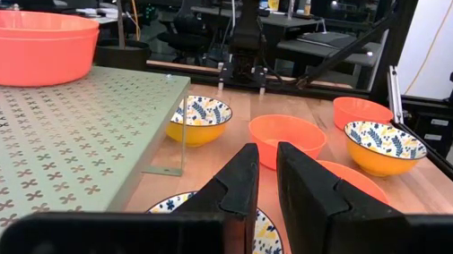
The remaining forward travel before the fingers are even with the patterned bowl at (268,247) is 8.4 cm.
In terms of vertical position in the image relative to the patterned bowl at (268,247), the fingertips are further up.
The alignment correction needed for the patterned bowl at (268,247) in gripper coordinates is 1.1 cm to the right and 13.3 cm down.
